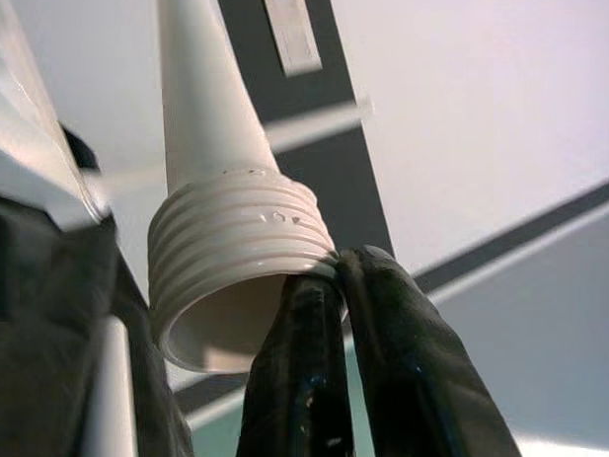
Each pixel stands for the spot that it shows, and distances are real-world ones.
point (234,277) ↔ point (217,94) distance - 7.1 cm
point (221,264) ↔ point (356,289) distance - 2.7 cm
point (178,288) ↔ point (324,241) distance - 3.4 cm
